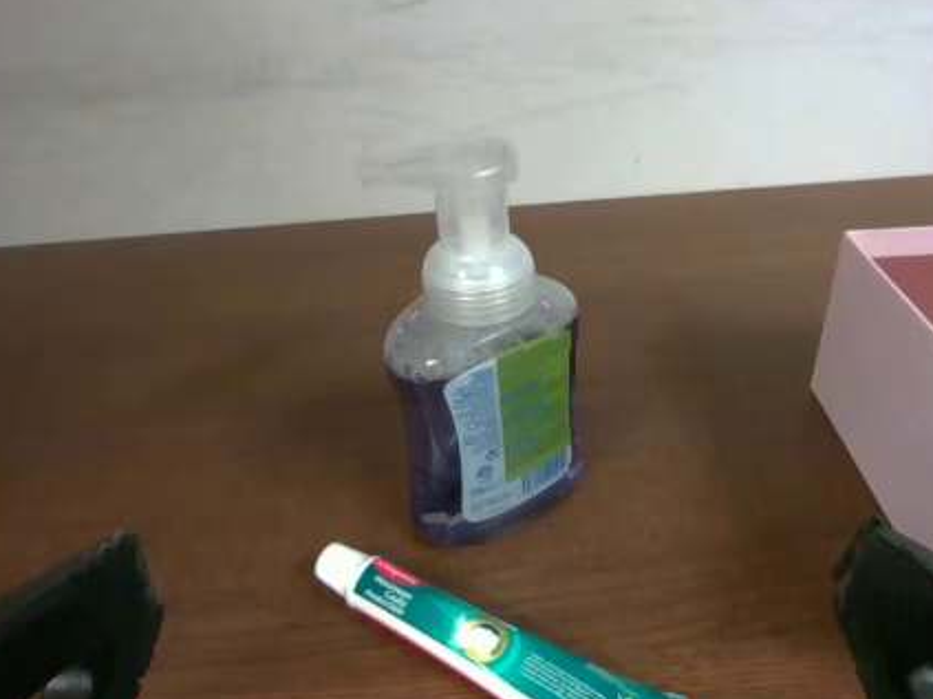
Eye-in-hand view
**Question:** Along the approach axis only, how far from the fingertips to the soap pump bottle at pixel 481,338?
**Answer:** approx. 0.156m

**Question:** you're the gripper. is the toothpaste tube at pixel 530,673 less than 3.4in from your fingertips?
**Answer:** no

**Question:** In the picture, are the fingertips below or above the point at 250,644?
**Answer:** above

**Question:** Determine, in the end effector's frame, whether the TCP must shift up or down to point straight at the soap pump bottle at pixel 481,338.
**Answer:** down

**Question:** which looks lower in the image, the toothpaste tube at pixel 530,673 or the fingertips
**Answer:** the toothpaste tube at pixel 530,673

